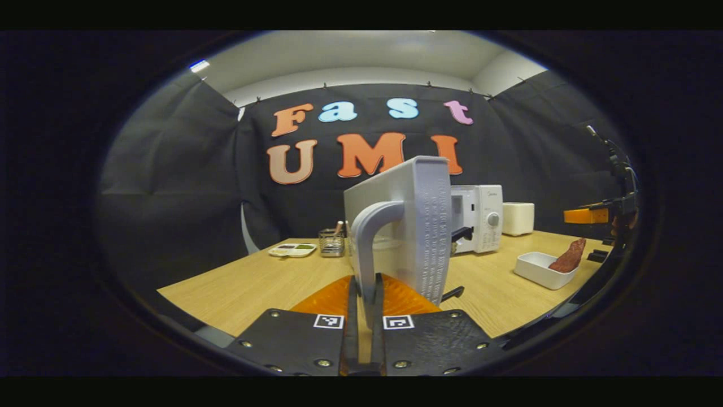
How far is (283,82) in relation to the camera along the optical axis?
1332 mm

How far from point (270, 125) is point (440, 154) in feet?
3.894

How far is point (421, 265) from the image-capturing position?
0.115 metres

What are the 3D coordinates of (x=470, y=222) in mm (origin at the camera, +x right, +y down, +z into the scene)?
(290, 47, 419)

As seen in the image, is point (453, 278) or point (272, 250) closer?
point (453, 278)

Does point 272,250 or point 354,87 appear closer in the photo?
point 272,250

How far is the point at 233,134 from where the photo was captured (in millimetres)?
1026

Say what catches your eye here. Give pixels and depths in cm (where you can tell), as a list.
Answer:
- small palette tray (292,249): 63.0 cm
- wire basket (331,242)
- door (389,192): 15.0 cm

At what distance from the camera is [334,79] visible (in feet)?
4.348

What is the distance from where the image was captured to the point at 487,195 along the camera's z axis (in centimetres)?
39.0

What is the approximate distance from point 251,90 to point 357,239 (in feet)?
7.241

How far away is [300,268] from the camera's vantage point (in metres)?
0.465

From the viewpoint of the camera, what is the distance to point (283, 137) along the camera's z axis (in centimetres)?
103.3

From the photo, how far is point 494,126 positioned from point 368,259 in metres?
1.493

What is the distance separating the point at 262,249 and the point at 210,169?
67.1 cm

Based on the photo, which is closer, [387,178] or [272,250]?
[387,178]

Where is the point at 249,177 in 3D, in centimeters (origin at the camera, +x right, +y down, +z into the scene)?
(-75.2, -22.6, 103.2)

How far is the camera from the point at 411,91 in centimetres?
107.8
